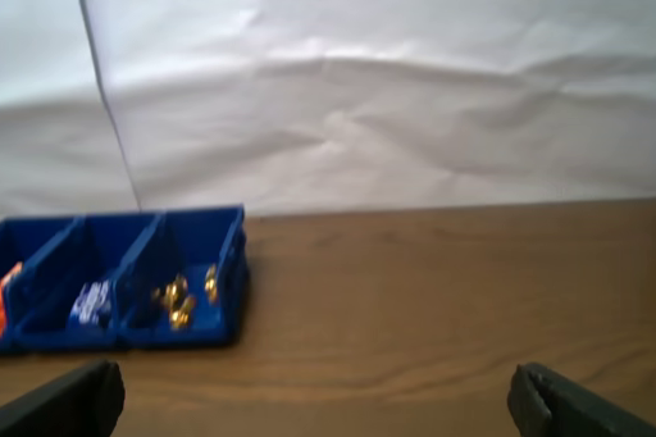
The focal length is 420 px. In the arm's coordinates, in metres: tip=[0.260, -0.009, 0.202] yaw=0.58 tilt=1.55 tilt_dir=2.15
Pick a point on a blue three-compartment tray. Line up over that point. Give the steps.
Blue three-compartment tray: at (169, 236)
Going straight down, the gripper lands: below the image
Gap right in the image ≈ -0.194 m
Gap up in the image ≈ 0.354 m
Image right, in the arm's axes = (cos(yaw), sin(yaw)) = (cos(0.58), sin(0.58)) = (0.836, 0.548)
Image up, in the arm's axes = (-sin(yaw), cos(yaw)) = (-0.548, 0.836)
Move = gap right × image right + gap up × image up = -0.194 × (0.836, 0.548) + 0.354 × (-0.548, 0.836) = (-0.356, 0.190) m
Goal = tip + move = (0.260, -0.009) + (-0.356, 0.190) = (-0.096, 0.181) m
Length of the move = √((-0.356)² + 0.190²) = 0.404 m
Lined up to begin with (within 0.02 m)? 0.404 ≥ 0.02, so no
